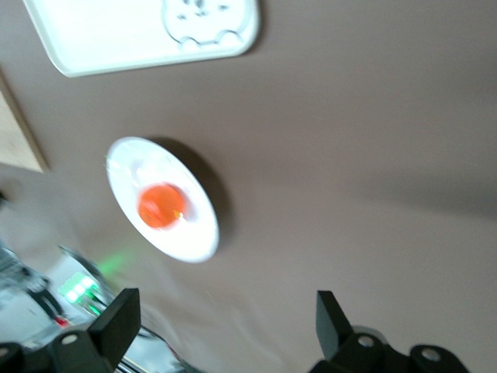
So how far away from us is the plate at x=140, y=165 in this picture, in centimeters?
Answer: In camera coordinates, the plate at x=140, y=165 has a depth of 48.5 centimeters.
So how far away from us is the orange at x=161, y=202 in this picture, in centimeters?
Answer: In camera coordinates, the orange at x=161, y=202 has a depth of 45.5 centimeters.
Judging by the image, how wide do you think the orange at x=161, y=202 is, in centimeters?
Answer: The physical width of the orange at x=161, y=202 comes out to 7.0 centimeters.
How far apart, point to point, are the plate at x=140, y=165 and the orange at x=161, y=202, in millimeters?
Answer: As the crow flies, the plate at x=140, y=165 to the orange at x=161, y=202 is 78 millimeters.
